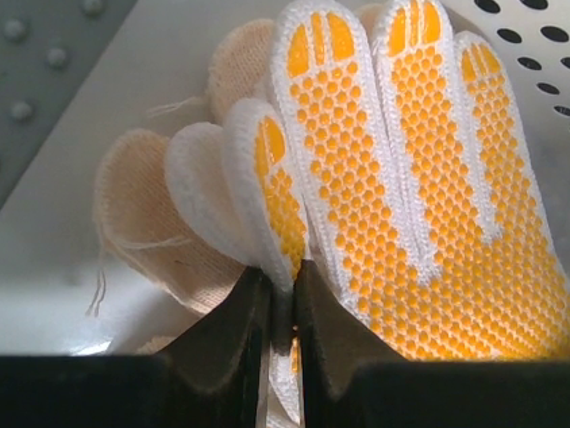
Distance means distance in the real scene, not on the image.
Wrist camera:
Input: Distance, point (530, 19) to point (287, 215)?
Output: Approx. 3.7 in.
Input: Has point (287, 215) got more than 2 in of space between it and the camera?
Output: Yes.
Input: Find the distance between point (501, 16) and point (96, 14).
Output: Approx. 5.5 in.
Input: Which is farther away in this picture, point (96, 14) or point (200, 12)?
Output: Point (200, 12).
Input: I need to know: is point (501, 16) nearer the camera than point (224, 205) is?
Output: No.
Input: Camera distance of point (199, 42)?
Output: Approx. 5.5 in.
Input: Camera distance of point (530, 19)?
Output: Approx. 6.1 in.
